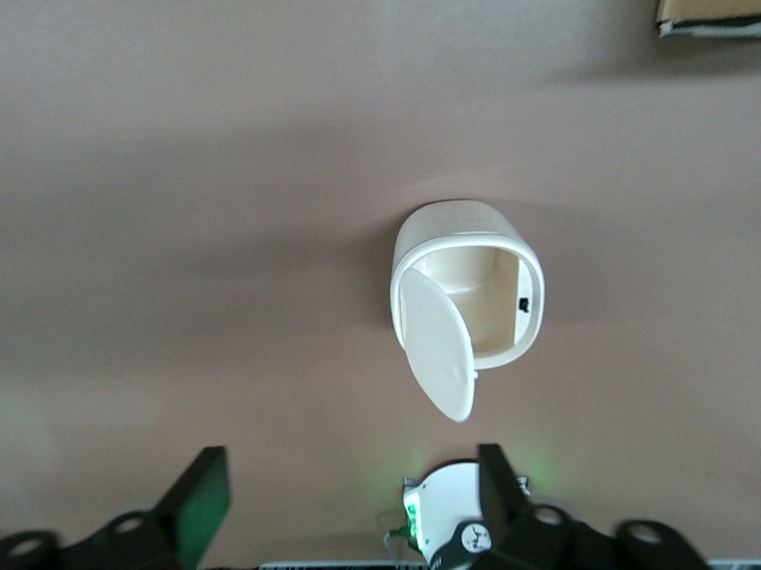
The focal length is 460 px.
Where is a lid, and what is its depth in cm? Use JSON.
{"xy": [434, 331], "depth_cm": 37.0}
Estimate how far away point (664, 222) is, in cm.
49.8
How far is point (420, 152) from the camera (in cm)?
47.3
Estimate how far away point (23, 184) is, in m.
0.500
